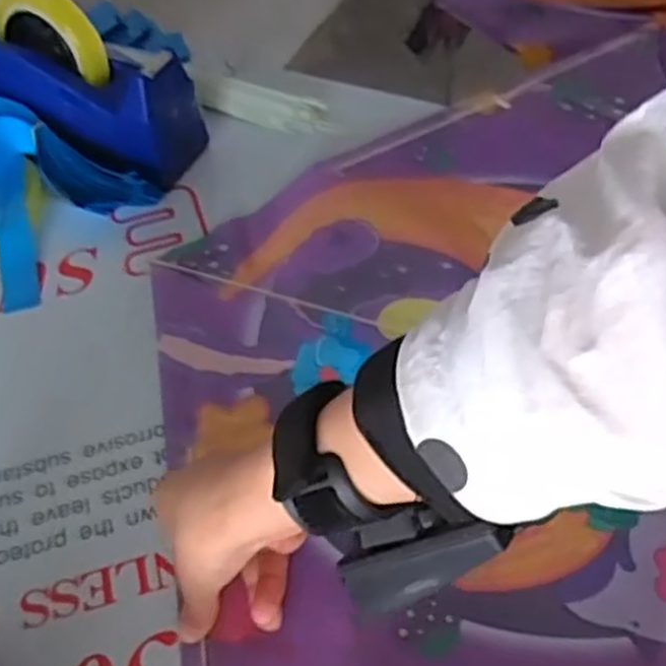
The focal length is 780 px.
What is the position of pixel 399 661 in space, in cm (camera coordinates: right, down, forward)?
(3.4, 16.7, 39.7)

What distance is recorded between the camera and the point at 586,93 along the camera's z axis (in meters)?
0.722

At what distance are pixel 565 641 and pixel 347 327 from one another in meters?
0.235

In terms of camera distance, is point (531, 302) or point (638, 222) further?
point (531, 302)

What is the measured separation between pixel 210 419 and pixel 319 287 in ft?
0.426

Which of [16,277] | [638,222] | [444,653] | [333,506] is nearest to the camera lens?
[638,222]

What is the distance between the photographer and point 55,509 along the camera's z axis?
0.462 meters

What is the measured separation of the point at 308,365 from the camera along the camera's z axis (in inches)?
20.51

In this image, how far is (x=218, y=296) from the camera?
1.842 feet

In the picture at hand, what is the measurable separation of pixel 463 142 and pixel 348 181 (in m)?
0.106

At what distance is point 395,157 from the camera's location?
2.139ft

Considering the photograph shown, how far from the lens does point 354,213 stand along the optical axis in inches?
23.39

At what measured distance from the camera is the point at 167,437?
49.3 cm

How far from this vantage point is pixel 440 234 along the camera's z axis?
0.589 meters

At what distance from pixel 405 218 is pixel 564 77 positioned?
0.852 ft

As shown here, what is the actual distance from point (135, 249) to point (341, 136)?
0.213 metres

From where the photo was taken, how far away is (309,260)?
1.880ft

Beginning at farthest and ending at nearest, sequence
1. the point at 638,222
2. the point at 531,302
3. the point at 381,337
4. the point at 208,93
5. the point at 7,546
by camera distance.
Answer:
the point at 208,93, the point at 381,337, the point at 7,546, the point at 531,302, the point at 638,222

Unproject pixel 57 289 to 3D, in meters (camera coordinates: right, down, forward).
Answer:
(-0.208, -0.033, 0.582)

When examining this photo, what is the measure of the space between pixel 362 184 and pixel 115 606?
36.1 centimetres

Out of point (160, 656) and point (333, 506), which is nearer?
point (333, 506)

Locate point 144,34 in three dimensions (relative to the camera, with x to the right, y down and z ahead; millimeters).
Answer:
(-198, -313, 821)

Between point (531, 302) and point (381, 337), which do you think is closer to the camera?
point (531, 302)
